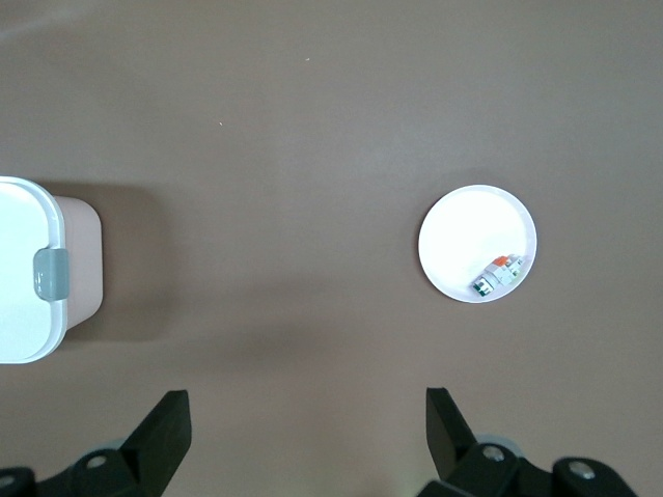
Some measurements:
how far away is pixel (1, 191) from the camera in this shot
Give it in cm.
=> 48.7 cm
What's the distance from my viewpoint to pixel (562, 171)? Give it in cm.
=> 63.0 cm
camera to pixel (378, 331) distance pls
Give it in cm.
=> 65.8 cm
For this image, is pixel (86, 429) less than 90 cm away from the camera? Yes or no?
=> yes
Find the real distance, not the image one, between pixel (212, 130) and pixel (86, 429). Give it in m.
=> 0.548 m
